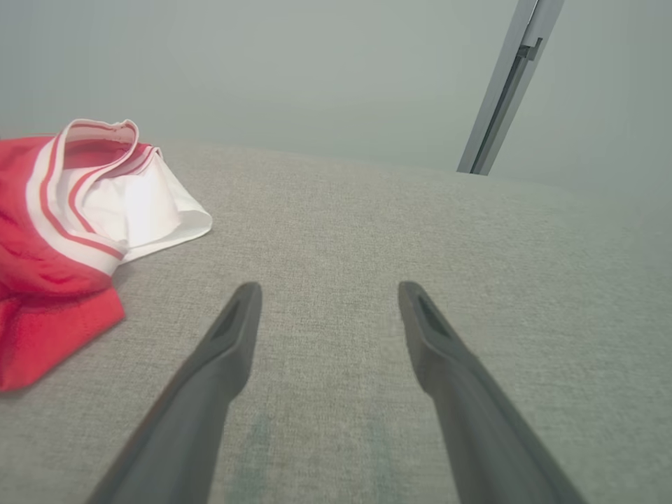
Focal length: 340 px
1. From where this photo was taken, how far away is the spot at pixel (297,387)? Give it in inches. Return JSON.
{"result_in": 6.0}
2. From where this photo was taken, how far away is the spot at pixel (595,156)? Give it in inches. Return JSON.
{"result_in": 26.3}
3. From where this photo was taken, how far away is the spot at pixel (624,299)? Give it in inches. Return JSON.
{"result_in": 8.9}
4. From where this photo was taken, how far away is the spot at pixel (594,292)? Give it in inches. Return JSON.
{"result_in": 8.9}
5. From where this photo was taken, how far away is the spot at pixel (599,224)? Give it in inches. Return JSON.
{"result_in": 12.5}
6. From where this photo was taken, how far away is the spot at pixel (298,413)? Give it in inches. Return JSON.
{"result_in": 5.7}
